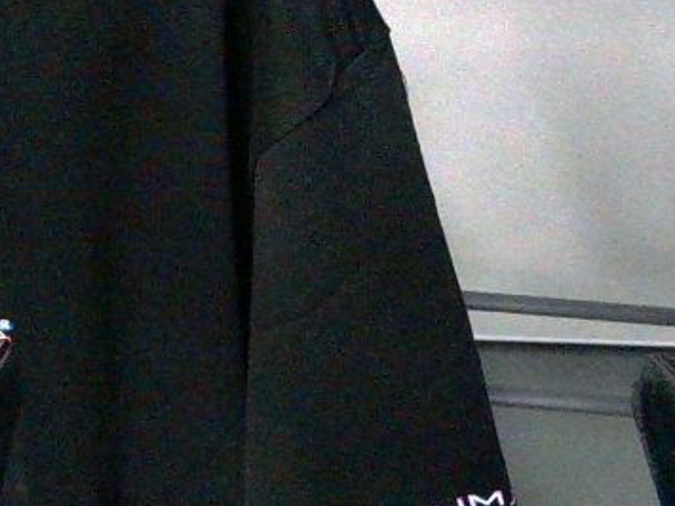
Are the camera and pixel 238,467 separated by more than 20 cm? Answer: yes
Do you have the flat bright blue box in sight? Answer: no
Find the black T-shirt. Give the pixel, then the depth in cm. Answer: 25,50, 23.0 cm
